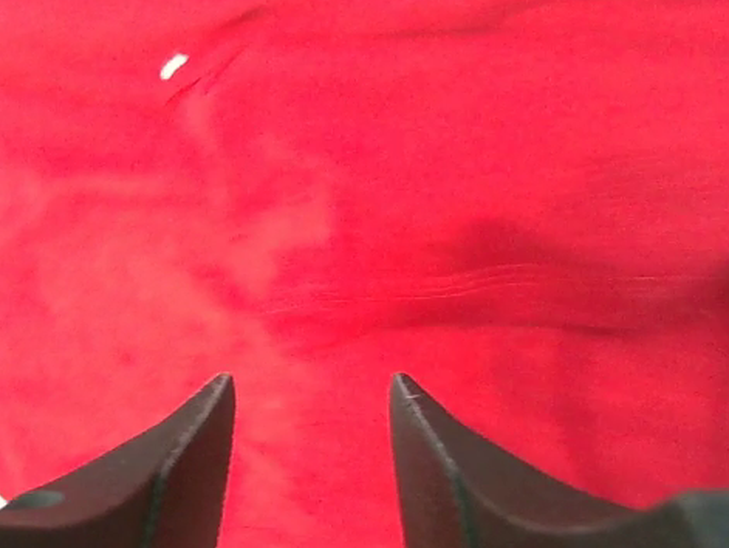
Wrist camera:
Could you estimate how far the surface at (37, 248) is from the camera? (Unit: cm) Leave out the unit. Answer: 29.0
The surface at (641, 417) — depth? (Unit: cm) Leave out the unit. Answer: 18.4
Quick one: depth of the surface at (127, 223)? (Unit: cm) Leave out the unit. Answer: 26.2
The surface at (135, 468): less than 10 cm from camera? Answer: Yes.
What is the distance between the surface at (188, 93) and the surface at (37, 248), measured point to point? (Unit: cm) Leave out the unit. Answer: 12.2
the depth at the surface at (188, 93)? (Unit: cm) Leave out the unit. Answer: 23.5
